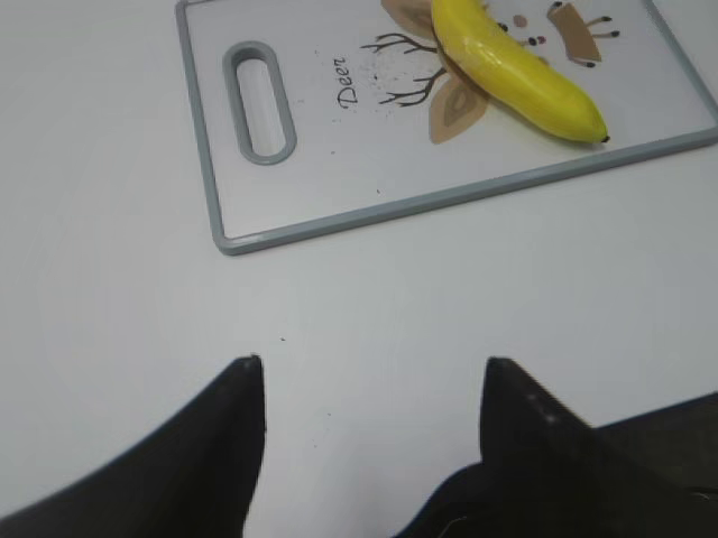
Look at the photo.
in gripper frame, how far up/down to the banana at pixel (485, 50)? 68 millimeters up
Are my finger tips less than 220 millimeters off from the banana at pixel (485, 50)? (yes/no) no
